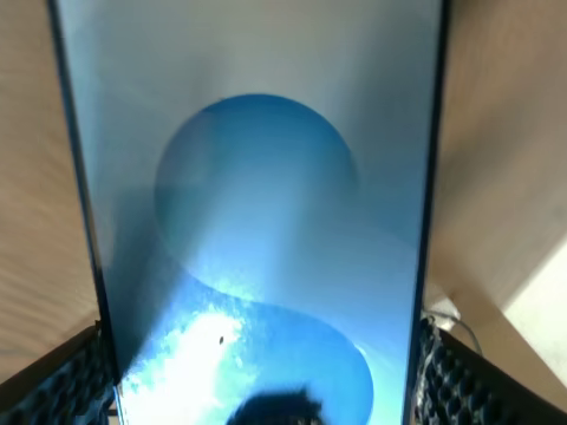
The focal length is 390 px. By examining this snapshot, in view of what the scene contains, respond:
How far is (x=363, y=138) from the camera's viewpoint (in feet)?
0.244

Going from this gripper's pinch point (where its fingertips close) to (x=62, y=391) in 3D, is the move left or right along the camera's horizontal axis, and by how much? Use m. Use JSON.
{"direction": "left", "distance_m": 0.036}

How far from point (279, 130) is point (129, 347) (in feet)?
0.191

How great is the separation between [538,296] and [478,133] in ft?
2.150

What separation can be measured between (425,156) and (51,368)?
82 millimetres

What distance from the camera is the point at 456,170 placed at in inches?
10.22

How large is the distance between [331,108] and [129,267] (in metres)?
0.052

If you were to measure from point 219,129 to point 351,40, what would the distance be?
2.9 cm

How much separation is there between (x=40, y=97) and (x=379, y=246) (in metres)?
0.106

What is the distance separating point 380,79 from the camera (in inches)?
2.80

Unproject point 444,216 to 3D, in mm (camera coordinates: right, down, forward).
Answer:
(129, 3, 312)

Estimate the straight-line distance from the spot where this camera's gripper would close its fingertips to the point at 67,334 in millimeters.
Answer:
173

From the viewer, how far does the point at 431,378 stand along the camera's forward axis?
8.6cm

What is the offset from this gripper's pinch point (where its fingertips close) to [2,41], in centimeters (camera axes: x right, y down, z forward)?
(-6.9, -7.9, 0.1)

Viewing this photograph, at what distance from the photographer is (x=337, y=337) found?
8.6 centimetres

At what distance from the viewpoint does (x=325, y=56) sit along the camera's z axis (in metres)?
0.069

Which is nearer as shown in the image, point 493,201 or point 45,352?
point 45,352

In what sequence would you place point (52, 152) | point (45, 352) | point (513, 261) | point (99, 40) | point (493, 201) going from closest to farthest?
point (99, 40)
point (52, 152)
point (45, 352)
point (493, 201)
point (513, 261)

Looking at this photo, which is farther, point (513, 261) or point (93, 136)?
point (513, 261)

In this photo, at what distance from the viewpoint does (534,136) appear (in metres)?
0.270

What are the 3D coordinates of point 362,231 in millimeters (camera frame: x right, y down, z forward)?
(16, 4, 80)

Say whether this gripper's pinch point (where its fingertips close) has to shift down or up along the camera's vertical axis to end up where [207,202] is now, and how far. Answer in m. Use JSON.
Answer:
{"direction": "up", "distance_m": 0.036}

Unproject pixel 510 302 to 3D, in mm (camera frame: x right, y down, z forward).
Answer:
(493, 196, 849)

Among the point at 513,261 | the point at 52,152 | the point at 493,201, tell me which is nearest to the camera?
the point at 52,152

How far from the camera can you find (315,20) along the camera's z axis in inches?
2.67

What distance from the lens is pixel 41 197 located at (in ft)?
0.452
